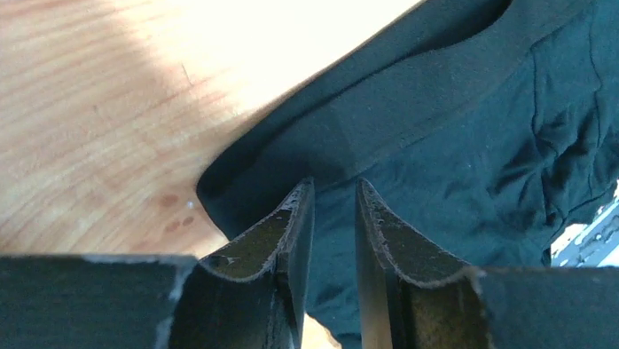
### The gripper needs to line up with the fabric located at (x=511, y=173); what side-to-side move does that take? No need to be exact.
4 inches right

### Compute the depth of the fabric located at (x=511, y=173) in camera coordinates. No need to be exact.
~9 inches

